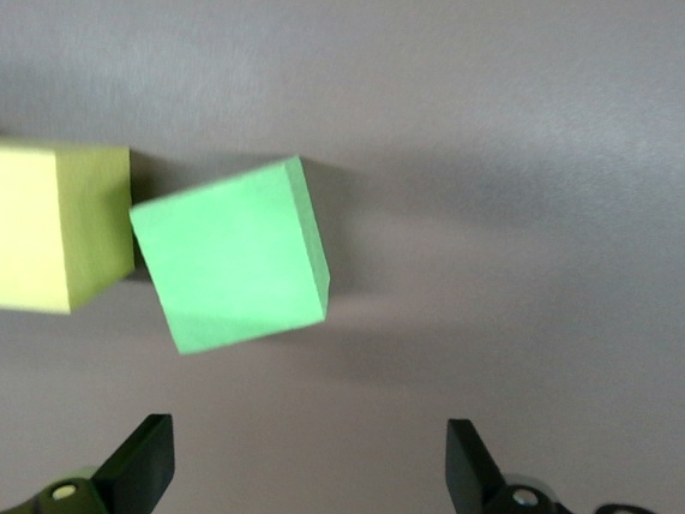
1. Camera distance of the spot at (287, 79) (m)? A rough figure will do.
I'd estimate 0.21m.
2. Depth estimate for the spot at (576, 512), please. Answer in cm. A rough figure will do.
I'd estimate 28cm.
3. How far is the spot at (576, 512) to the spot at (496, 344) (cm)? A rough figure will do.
13cm
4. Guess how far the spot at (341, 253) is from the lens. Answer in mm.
Looks like 234mm.
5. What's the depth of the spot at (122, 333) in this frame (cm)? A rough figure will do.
Estimated at 24cm.
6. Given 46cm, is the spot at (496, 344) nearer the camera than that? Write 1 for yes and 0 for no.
1
